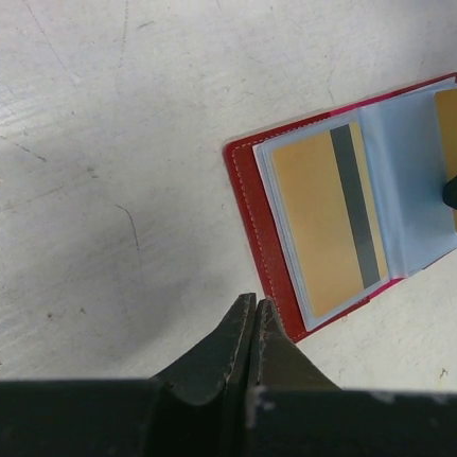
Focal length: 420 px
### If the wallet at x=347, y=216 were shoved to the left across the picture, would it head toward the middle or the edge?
the middle

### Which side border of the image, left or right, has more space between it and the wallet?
left

